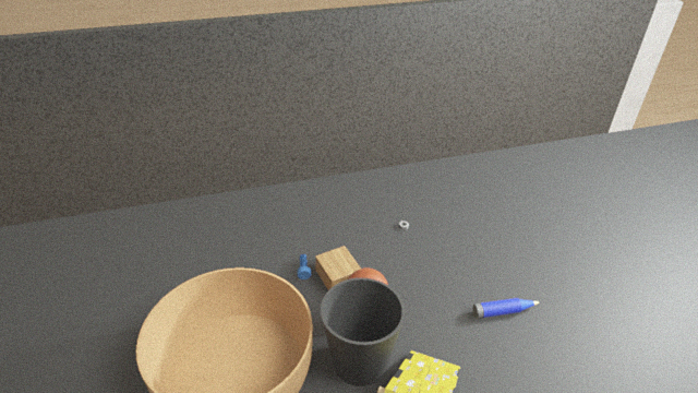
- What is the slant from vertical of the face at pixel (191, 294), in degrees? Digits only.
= 3
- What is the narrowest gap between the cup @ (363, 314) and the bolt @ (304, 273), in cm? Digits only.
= 11
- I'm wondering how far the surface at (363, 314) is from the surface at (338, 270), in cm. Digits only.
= 9
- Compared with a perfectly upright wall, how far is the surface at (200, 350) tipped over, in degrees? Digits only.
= 90
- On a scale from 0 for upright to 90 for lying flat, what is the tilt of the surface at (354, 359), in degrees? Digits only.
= 8
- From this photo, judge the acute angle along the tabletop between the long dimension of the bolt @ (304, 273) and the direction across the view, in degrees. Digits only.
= 83
